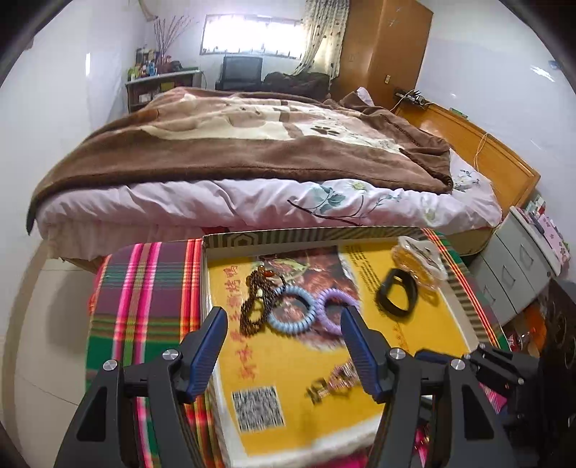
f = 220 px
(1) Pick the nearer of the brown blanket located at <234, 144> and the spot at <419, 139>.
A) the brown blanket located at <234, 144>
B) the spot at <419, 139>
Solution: A) the brown blanket located at <234, 144>
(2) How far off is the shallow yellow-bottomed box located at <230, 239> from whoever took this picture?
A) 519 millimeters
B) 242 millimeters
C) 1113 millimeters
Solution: B) 242 millimeters
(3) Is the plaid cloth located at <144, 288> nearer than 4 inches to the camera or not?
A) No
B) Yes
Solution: A) No
